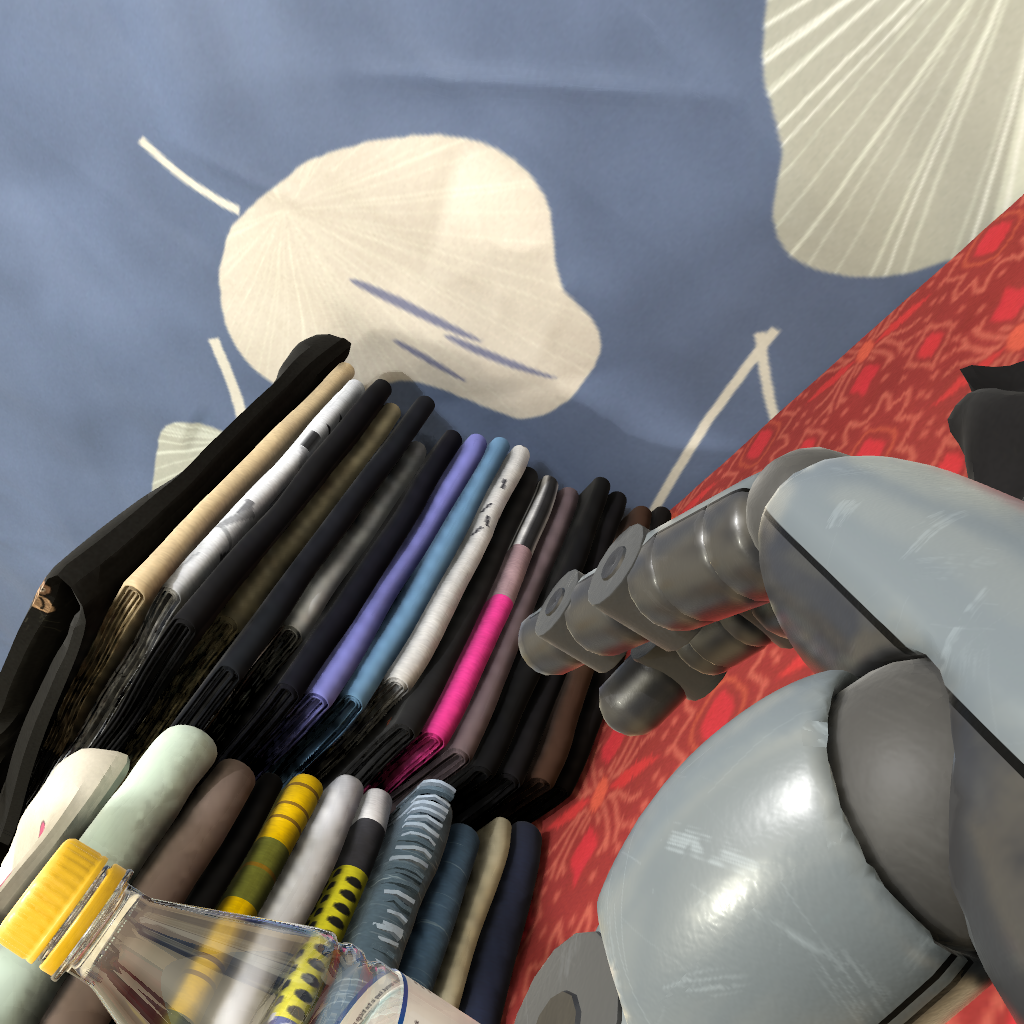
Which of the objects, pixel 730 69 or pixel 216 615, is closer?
pixel 216 615

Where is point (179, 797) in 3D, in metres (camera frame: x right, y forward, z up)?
(-0.170, 0.497, -0.146)

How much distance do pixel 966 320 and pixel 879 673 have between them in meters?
0.508

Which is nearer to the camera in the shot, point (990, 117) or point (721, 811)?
point (721, 811)

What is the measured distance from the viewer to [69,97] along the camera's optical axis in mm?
783

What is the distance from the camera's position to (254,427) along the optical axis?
667 mm

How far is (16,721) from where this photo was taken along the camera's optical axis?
0.623 metres

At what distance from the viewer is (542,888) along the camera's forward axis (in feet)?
1.742

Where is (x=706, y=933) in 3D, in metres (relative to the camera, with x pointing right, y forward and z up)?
(0.017, 0.085, -0.037)

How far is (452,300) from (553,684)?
343 mm

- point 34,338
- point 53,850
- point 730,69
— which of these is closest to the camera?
point 53,850

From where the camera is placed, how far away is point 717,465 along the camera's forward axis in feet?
2.646

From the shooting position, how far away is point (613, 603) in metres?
0.171

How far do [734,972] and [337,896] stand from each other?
0.444m

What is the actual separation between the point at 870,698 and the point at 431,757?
1.629 ft

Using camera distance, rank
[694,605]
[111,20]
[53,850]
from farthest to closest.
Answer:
[111,20], [53,850], [694,605]

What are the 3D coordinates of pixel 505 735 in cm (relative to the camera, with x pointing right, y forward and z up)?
(-0.4, 56.2, -12.9)

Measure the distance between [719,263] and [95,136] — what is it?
518 mm

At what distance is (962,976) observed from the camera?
0.259ft

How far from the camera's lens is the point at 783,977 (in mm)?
81

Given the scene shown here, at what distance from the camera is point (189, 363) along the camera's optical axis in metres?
0.908

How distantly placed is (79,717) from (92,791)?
0.496 ft

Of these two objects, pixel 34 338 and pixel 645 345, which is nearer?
pixel 645 345
